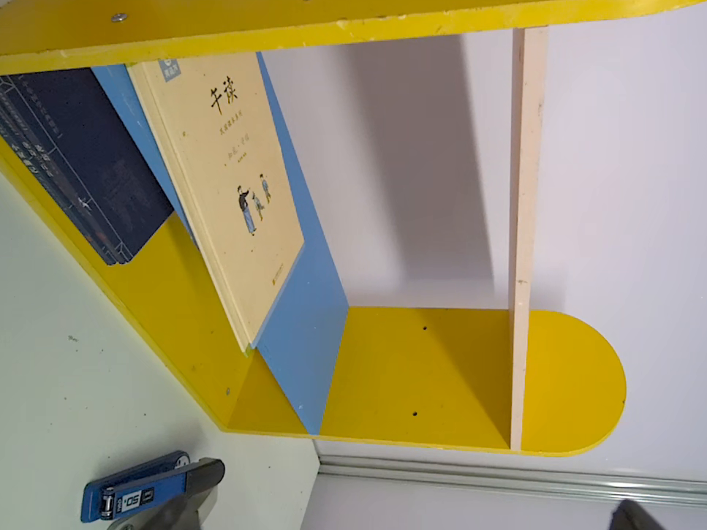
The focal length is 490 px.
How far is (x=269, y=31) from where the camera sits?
0.897 feet

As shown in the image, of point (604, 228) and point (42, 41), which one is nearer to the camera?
point (42, 41)

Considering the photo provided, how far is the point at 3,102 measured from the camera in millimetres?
387

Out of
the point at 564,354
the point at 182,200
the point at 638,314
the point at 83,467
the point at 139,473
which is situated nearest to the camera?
the point at 182,200

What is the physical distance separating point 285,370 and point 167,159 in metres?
0.29

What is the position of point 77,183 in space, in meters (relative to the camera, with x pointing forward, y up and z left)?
(0.447, 0.067, 0.234)

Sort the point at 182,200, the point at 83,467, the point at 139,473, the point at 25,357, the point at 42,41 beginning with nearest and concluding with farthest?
the point at 42,41 < the point at 182,200 < the point at 25,357 < the point at 83,467 < the point at 139,473

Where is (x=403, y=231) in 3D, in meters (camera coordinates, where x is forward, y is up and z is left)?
(0.767, 0.050, -0.083)

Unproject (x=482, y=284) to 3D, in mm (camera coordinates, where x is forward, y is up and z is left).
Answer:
(792, -30, -216)

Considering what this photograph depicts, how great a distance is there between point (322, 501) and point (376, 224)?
1.937 feet

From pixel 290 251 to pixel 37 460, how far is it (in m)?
0.29

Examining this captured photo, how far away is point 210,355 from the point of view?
0.69 metres

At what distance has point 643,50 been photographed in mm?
516

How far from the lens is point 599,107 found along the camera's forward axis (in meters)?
0.56

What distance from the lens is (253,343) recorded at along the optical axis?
50.9cm

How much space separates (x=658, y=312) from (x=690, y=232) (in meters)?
0.14

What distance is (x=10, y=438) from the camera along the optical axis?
1.448 ft

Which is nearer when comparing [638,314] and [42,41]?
[42,41]

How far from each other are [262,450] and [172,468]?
0.26 m

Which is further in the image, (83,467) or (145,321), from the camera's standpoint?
(145,321)

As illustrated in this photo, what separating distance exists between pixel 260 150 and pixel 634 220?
0.49 m

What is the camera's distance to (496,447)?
59.9cm

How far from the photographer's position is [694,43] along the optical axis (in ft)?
1.64
